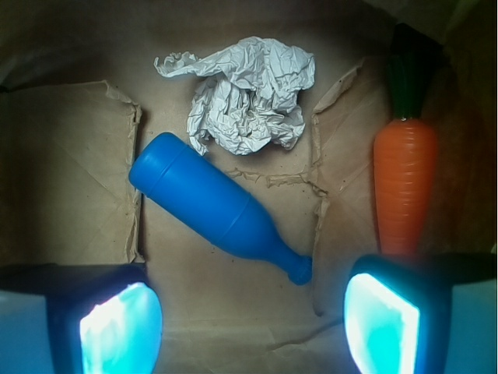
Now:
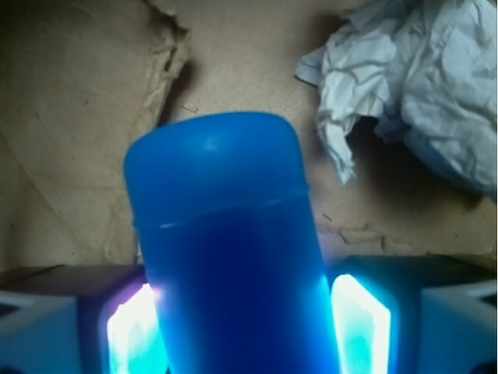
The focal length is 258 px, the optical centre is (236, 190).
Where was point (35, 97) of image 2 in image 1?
[84, 140]
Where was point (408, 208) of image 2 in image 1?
[253, 158]
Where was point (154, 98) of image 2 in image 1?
[131, 133]
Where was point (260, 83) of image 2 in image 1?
[176, 115]
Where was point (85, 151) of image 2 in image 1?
[111, 159]
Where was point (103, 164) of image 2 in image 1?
[119, 163]
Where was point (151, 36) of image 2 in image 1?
[125, 108]
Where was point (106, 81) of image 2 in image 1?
[112, 129]
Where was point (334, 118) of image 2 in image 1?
[190, 134]
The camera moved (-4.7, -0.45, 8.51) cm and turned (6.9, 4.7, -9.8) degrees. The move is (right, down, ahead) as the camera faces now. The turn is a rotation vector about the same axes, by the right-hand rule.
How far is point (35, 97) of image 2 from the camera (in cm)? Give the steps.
In image 1: (84, 140)
Lens distortion: too large to triangulate
Depth by eye ≈ 6.2 cm
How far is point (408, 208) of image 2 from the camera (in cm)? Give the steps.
In image 1: (253, 158)
Lens distortion: too large to triangulate
Depth by eye ≈ 6.6 cm
